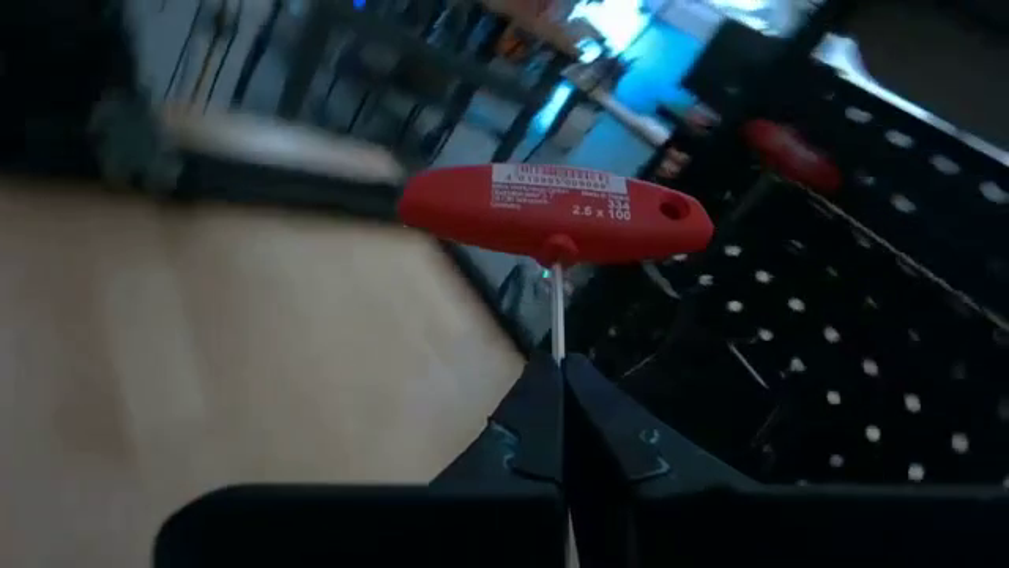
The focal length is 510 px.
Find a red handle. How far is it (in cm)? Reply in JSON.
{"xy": [558, 213], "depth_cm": 11.9}
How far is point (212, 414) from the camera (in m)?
0.313
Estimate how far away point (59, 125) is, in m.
0.369
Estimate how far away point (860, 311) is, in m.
0.354
